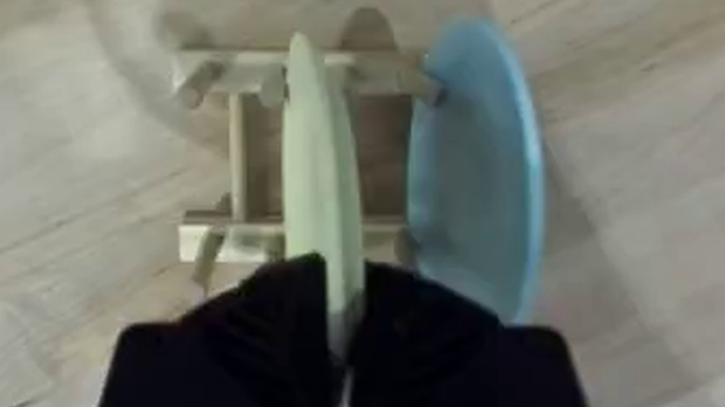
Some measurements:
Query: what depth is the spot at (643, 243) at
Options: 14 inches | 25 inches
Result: 14 inches
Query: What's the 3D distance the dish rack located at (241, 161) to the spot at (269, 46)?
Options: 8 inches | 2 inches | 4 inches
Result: 2 inches
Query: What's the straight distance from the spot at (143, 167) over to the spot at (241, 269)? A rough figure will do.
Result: 2 inches
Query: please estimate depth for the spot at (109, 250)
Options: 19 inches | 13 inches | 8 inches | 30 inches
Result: 13 inches
